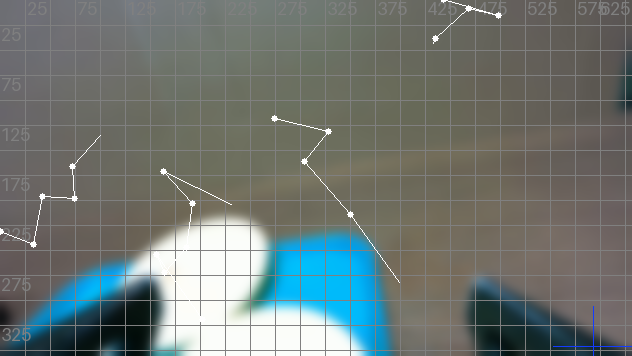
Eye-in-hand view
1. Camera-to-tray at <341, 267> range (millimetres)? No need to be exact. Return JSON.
{"answer_mm": 365}
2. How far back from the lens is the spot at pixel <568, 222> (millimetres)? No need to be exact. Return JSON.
{"answer_mm": 350}
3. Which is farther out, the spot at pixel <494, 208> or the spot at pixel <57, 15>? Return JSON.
{"answer": "spot at pixel <57, 15>"}
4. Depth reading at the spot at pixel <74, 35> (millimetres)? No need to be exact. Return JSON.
{"answer_mm": 556}
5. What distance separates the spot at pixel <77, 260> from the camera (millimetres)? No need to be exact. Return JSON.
{"answer_mm": 523}
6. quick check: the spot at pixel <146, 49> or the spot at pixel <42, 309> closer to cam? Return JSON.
{"answer": "spot at pixel <42, 309>"}
